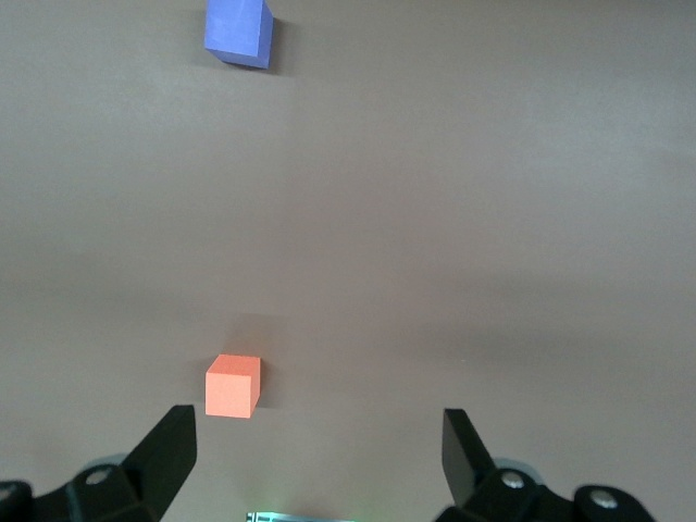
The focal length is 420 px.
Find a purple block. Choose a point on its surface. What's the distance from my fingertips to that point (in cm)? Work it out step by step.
Where the fingertips would meet: pixel (323, 415), depth ≈ 16.4 cm
Purple block: pixel (238, 32), depth ≈ 45.9 cm
Forward = object depth - fingertip depth = 45.9 - 16.4 = 29.5 cm
Right of the fingertips ≈ -11.2 cm
Down from the fingertips ≈ -31.3 cm
Distance = √(forward² + right² + down²) = √(29.5² + (-11.2)² + (-31.3)²) = 44.4 cm
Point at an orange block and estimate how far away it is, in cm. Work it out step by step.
Pixel: (234, 386)
Opposite edges: (232, 355), (232, 417)
Span in pixels = 417 - 355 = 62 px
Physical span ≈ 8.5 cm
Depth = focal length · physical span / span in pixels = 420 · 8.5 / 62 = 57.6 cm
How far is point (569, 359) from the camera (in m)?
0.61
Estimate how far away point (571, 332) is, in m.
0.60
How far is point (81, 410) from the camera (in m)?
0.63
